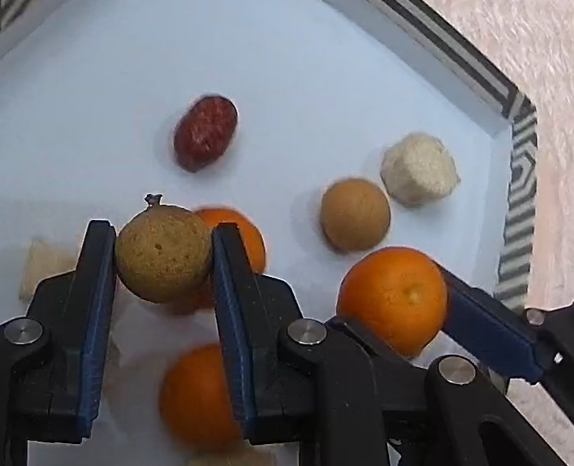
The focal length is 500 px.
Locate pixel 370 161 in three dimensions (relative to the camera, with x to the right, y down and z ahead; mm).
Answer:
(38, -30, 220)

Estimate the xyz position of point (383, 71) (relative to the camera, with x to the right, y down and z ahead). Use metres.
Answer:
(0.052, -0.080, 0.247)

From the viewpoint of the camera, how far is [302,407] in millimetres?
79

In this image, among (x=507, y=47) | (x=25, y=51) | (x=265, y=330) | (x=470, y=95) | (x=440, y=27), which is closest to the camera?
(x=265, y=330)

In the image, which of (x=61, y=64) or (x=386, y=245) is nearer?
(x=61, y=64)

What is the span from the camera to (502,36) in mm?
342

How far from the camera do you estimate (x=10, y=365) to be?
69mm

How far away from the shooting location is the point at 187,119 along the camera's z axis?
16.5 centimetres

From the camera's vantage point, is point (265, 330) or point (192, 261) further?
point (192, 261)

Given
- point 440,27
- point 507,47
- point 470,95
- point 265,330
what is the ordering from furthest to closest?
point 507,47, point 470,95, point 440,27, point 265,330

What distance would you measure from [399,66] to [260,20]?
8.3cm

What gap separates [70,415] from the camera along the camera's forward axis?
0.07m

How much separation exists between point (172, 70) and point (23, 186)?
0.08 m

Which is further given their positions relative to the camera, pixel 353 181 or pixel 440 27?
pixel 440 27

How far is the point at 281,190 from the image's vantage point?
0.627 ft

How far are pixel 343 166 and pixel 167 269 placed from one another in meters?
0.12

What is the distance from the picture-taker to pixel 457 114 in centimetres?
26.7

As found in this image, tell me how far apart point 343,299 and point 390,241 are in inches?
2.74

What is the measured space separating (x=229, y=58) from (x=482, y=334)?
0.477 ft

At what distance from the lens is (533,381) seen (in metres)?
0.14

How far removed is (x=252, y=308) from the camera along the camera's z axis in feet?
0.31

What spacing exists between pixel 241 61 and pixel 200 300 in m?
0.10

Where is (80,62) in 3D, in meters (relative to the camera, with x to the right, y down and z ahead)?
(-0.074, -0.061, 0.163)
